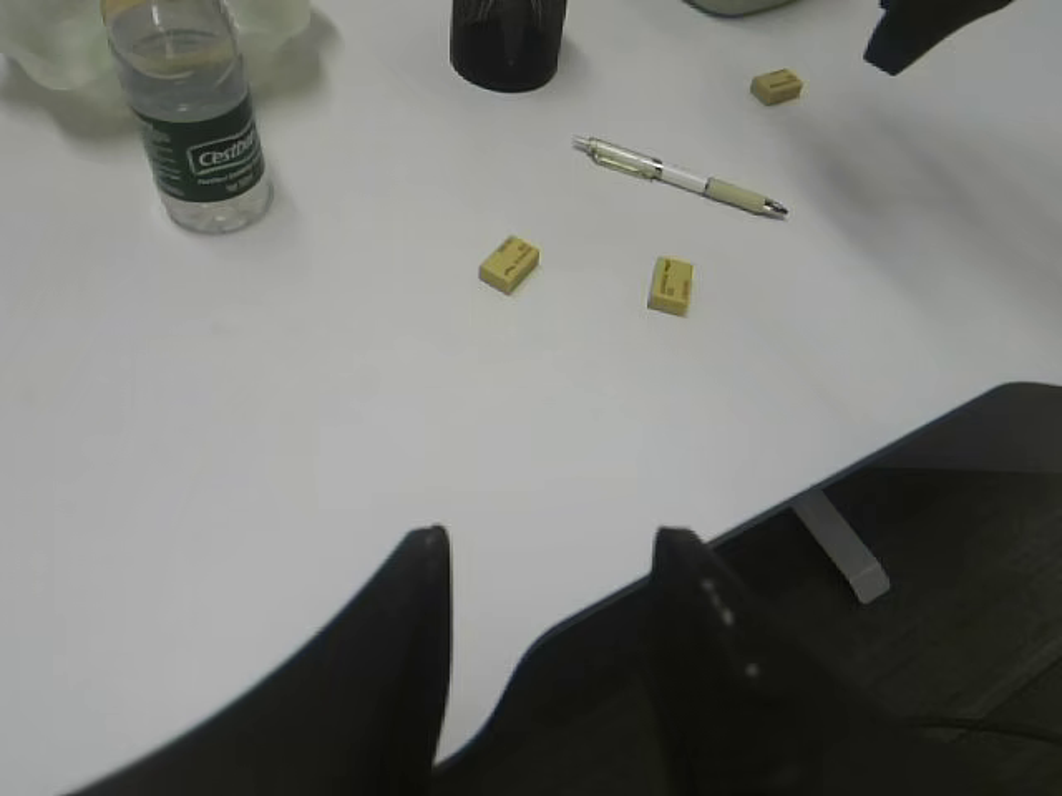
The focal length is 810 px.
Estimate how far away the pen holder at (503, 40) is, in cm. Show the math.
Real size ≈ 7.4 cm
Opposite edges: (452, 46), (560, 46)
Apparent size = 560 - 452 = 108 px
Distance = focal length × real size / apparent size = 810 × 7.4 / 108 = 55.5 cm
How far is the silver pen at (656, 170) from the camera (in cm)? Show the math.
Real size ≈ 14.4 cm
Opposite edges: (574, 143), (787, 214)
Apparent size = √((787 - 574)² + (214 - 143)²) = 225 px
Distance = focal length × real size / apparent size = 810 × 14.4 / 225 = 51.8 cm
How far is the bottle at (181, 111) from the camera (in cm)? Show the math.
Real size ≈ 5.1 cm
Opposite edges: (141, 123), (247, 94)
Apparent size = √((247 - 141)² + (123 - 94)²) = 110 px
Distance = focal length × real size / apparent size = 810 × 5.1 / 110 = 37.6 cm
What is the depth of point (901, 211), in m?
0.541
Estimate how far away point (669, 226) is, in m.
0.505
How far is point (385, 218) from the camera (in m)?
0.481
